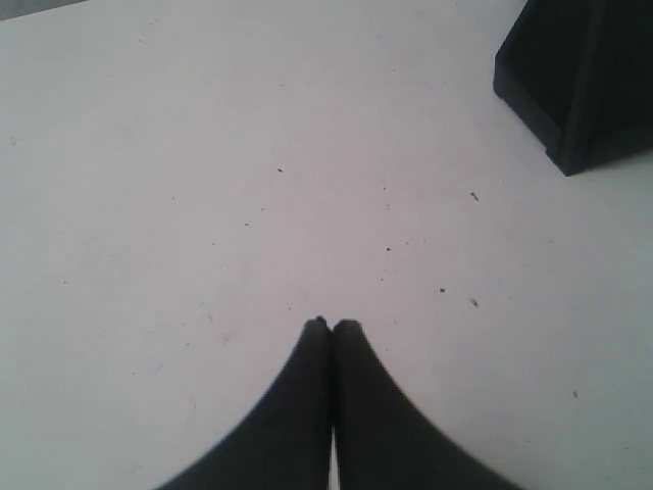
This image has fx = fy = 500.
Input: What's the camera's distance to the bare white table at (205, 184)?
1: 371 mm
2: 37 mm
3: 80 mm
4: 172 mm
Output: 1
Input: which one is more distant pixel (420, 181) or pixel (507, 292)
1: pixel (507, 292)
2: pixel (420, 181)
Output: 2
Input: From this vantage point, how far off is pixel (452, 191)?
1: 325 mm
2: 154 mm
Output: 1
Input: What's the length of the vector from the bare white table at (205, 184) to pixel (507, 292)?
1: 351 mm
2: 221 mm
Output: 2
